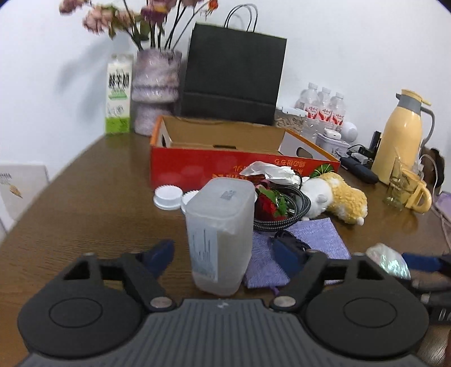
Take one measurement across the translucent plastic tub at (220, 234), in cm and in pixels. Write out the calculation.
Actual size: about 10.2 cm
Edges: (213, 294), (221, 177)
Size in the image = sqrt((221 - 213)^2 + (294 - 177)^2) = 117 px
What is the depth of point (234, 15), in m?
0.48
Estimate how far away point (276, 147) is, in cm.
54.7
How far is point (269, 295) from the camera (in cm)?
17.5
